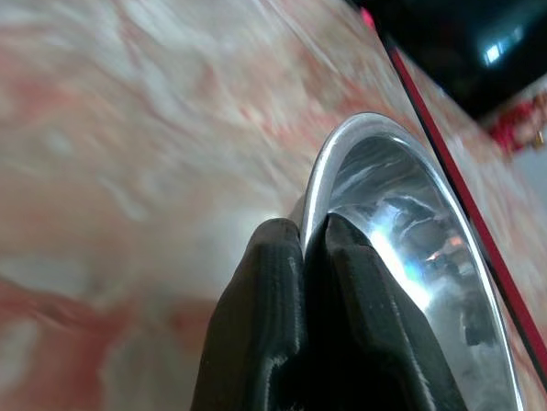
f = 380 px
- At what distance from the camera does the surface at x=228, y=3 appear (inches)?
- around 15.9 inches
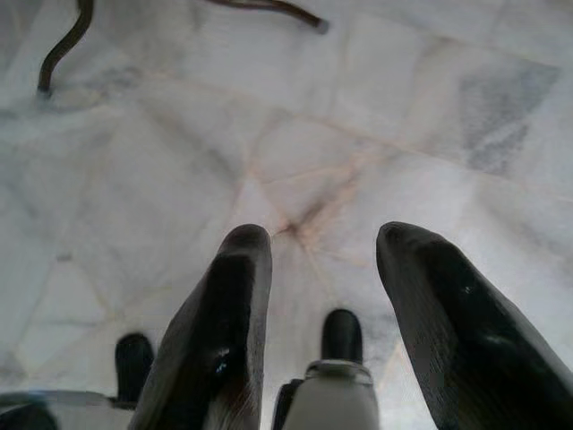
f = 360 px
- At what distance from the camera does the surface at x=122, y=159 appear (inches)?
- around 30.4 inches
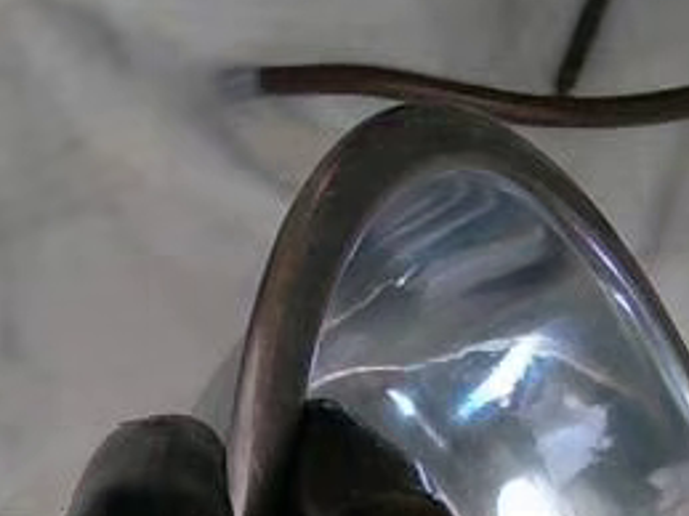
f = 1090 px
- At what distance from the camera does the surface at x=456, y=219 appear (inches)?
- around 6.5 inches
